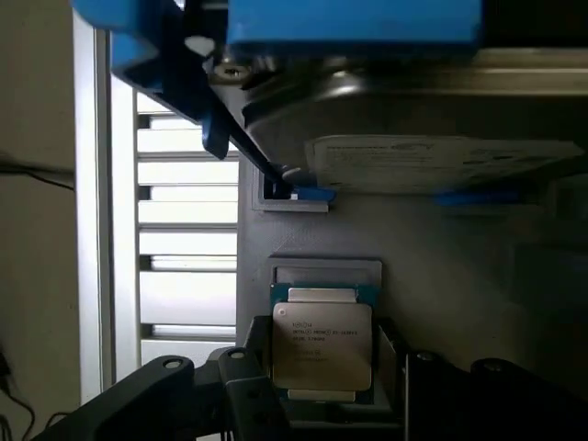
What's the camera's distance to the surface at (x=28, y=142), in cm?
I'd estimate 109.5 cm.
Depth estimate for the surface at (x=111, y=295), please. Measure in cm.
The depth is 21.0 cm.
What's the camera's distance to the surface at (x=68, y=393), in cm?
Roughly 109.5 cm.
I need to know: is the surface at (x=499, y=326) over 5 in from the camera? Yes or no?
Yes.
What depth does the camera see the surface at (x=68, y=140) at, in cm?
I'd estimate 108.1 cm.
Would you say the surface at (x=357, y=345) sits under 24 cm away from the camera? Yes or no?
Yes.
